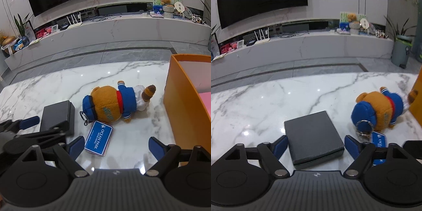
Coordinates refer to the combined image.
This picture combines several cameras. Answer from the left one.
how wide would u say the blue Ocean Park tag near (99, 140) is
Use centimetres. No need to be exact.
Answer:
4 centimetres.
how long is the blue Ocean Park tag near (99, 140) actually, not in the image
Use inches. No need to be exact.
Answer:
2 inches.
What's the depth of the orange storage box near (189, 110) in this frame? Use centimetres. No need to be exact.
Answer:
14 centimetres.
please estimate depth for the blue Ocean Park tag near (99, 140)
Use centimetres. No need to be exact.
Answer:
21 centimetres.
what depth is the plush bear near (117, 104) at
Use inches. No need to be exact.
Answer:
8 inches.
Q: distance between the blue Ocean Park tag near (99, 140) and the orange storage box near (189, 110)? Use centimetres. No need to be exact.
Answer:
16 centimetres.
